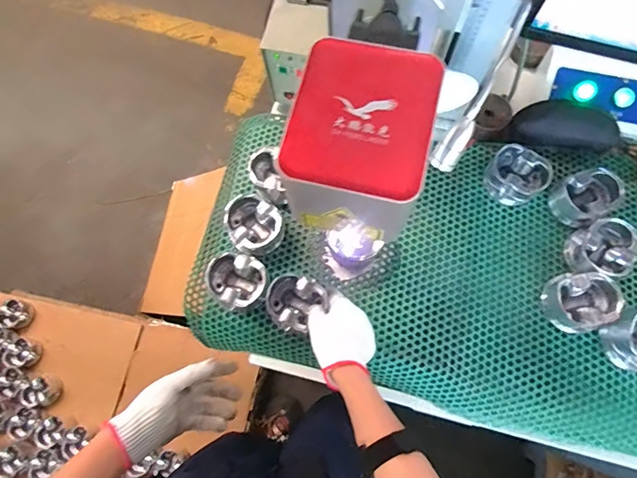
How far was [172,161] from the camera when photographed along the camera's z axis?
64.49 inches

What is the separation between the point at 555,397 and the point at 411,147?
1.661 feet

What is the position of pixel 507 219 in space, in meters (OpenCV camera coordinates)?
(0.300, -0.031, 0.661)

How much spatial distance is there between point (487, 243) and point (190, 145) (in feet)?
4.296

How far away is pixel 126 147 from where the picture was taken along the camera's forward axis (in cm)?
164.3

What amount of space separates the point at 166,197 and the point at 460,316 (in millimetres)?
1183

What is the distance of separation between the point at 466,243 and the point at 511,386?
0.216m

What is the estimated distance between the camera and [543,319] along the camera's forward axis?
2.015 feet

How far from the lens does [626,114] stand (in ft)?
2.241

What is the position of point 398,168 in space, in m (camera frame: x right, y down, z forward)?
(0.054, -0.047, 0.279)

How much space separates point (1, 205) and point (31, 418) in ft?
2.819

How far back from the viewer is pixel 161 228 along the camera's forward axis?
1.466 metres

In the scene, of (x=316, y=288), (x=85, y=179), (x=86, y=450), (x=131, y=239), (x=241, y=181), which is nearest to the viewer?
(x=86, y=450)

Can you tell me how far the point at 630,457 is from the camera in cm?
59.7

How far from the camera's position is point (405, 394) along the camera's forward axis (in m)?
0.638

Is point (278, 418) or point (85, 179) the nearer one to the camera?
point (278, 418)

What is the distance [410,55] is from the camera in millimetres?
297

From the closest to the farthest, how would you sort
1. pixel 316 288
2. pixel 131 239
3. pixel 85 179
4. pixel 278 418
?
pixel 316 288 < pixel 278 418 < pixel 131 239 < pixel 85 179

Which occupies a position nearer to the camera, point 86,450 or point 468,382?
point 86,450

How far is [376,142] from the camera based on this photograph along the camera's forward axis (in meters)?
0.288

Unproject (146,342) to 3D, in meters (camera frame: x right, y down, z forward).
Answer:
(-0.514, 0.308, 1.240)

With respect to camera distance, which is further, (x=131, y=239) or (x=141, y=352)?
(x=131, y=239)

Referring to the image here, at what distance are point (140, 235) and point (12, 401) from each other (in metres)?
0.606
